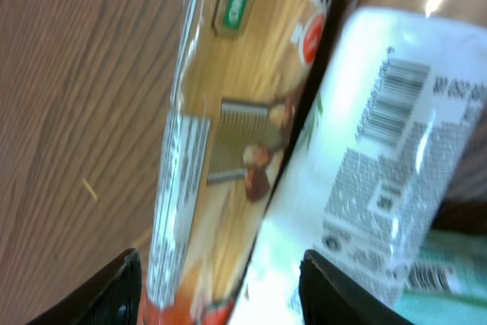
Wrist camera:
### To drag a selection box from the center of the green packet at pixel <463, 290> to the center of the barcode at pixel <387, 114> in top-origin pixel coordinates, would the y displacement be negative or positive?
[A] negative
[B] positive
[A]

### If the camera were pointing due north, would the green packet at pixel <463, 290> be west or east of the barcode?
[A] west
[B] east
[B]

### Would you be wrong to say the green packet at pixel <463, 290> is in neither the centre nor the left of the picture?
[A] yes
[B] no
[B]

